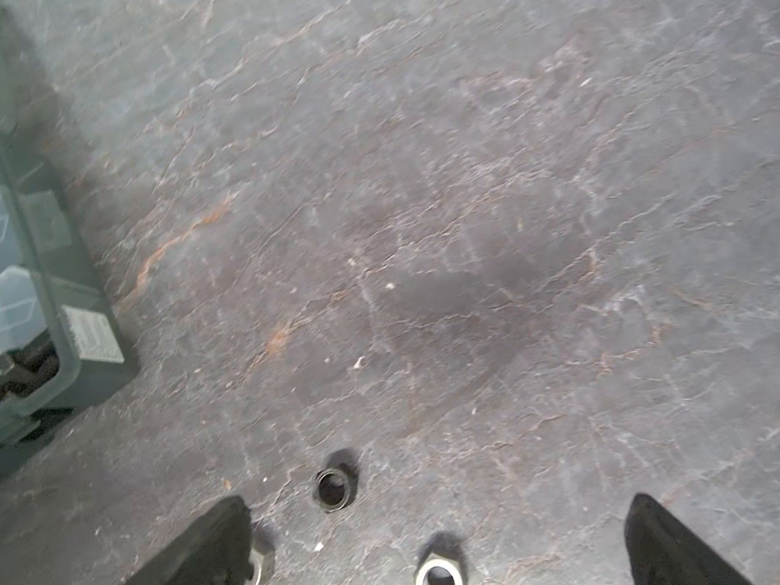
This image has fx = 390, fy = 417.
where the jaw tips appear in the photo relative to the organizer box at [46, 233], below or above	below
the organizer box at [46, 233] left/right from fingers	left 0.230 metres
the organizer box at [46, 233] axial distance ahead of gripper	0.166 metres
